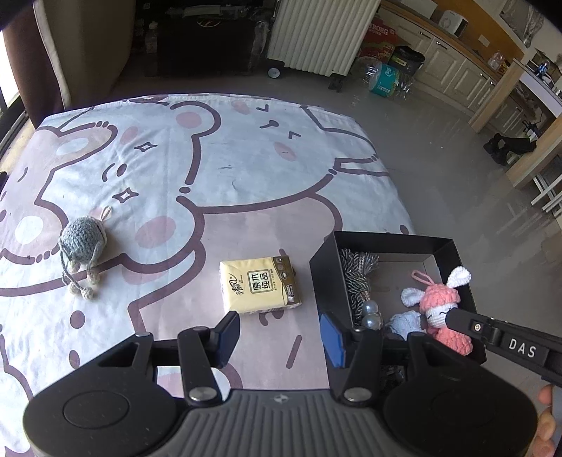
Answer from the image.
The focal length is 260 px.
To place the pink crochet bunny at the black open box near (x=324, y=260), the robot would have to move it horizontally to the left in the image.
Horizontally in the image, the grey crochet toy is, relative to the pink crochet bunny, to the left.
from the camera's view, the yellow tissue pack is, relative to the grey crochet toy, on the right.
